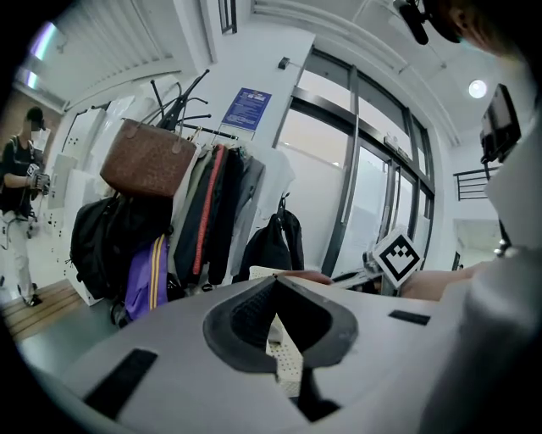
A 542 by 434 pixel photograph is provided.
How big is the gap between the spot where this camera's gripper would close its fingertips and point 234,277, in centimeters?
66.9

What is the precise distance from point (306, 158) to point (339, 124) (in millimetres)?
756

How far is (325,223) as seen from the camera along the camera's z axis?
4.470 ft

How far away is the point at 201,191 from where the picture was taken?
529 mm

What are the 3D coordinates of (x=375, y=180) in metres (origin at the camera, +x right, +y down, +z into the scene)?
(1.394, -0.448, 1.440)

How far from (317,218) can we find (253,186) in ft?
3.032

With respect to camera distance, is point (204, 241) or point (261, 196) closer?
point (204, 241)

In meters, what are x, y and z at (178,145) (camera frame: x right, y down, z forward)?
(-0.388, -0.282, 0.419)

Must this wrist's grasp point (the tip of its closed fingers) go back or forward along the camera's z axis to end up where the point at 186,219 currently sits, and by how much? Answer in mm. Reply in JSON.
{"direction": "forward", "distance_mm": 388}

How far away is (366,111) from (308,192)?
179.7cm

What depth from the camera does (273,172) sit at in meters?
0.785

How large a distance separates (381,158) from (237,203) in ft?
6.818

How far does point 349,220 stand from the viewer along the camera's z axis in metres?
1.373

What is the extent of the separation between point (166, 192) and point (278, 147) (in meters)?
1.215

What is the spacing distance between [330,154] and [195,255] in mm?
1637

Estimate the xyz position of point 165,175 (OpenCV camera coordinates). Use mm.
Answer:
(-399, -142, 385)

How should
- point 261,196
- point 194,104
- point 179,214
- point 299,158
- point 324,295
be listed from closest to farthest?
point 324,295
point 179,214
point 261,196
point 194,104
point 299,158

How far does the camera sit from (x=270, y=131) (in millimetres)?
925

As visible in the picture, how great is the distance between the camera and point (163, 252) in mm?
465

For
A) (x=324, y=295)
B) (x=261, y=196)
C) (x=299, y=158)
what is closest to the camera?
(x=324, y=295)

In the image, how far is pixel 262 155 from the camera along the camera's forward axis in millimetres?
784

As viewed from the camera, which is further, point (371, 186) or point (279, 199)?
point (371, 186)

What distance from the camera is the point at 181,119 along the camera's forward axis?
470 millimetres

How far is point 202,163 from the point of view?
0.556m

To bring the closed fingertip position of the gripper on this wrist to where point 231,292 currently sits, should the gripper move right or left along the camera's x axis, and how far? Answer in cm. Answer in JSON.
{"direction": "left", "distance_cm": 3.7}

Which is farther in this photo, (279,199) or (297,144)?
(297,144)

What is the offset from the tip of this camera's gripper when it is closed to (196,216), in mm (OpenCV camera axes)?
(-349, -42, 410)
